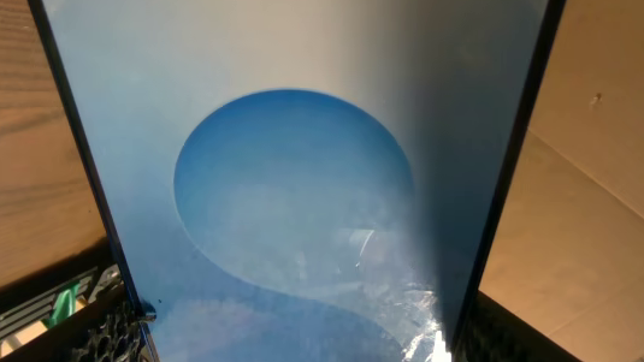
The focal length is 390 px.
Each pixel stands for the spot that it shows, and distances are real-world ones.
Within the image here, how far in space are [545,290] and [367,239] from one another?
0.951 meters

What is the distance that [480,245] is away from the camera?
0.074m

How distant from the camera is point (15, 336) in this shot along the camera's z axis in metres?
0.346

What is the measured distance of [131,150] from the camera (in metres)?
0.065

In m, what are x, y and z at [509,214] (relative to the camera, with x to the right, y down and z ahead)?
(0.405, 0.072, 0.866)

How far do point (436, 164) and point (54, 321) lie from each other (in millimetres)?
451

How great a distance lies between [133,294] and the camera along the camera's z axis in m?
0.084

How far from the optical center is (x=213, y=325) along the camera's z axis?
8.6cm

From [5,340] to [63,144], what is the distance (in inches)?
8.37

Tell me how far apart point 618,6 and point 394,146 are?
88.1 cm

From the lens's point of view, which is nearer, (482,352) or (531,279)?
(482,352)

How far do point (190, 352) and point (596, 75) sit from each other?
885 millimetres

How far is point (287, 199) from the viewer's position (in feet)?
0.232

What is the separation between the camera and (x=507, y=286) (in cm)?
89.9

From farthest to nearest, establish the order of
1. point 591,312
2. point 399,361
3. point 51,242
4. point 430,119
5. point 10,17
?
point 591,312, point 51,242, point 10,17, point 399,361, point 430,119

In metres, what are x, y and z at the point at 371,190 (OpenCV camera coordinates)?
(0.009, 0.002, 0.069)

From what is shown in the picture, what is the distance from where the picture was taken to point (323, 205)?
7.1 centimetres

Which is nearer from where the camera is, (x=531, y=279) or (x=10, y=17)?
(x=10, y=17)

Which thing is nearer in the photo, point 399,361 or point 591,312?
point 399,361

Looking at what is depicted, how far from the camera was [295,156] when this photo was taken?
0.067m

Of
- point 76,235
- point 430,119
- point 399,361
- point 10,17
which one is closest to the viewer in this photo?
point 430,119

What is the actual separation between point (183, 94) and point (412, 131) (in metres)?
0.037

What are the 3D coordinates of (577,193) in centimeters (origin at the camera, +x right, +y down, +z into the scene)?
(51.1, 2.3, 80.6)
